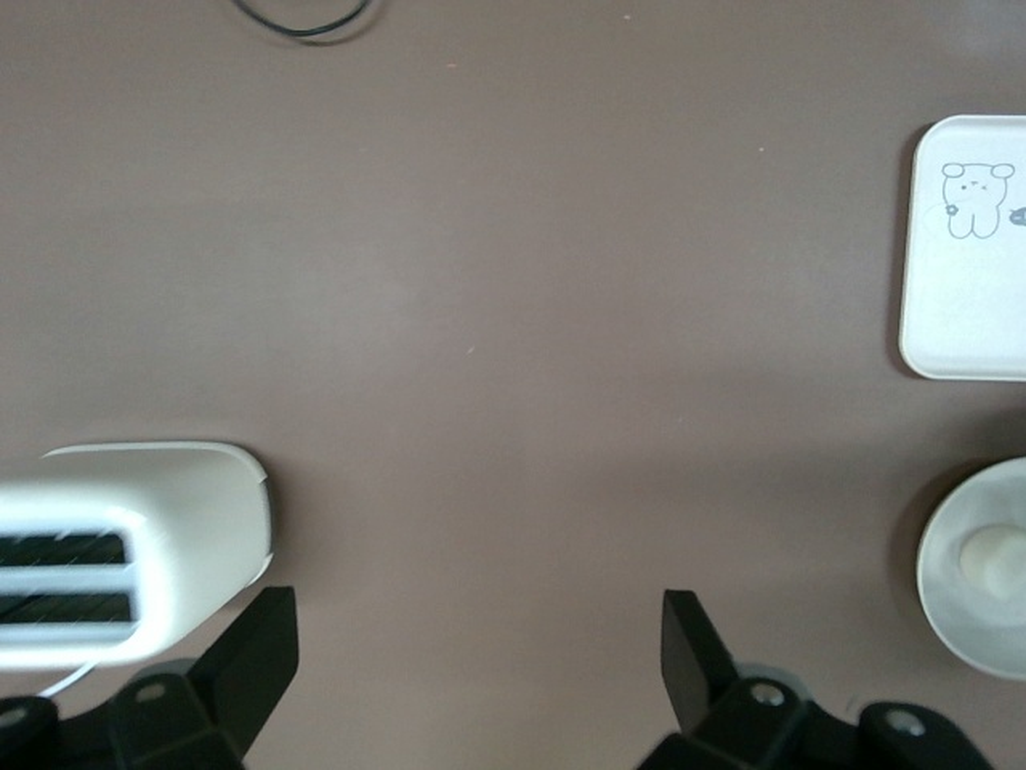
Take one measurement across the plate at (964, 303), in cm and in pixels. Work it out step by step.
True size ~ 22.3 cm
Opposite edges: (963, 116), (963, 379)
Size in pixels = 379 - 116 = 263 px
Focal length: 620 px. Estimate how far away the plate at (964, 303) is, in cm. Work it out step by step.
Depth = focal length * true size / size in pixels = 620 * 22.3 / 263 = 52.6 cm
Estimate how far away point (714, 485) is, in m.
0.559
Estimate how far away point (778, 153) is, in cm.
53.2
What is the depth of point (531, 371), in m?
0.554
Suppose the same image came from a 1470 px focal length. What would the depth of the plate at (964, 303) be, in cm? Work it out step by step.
Depth = focal length * true size / size in pixels = 1470 * 22.3 / 263 = 124.6 cm
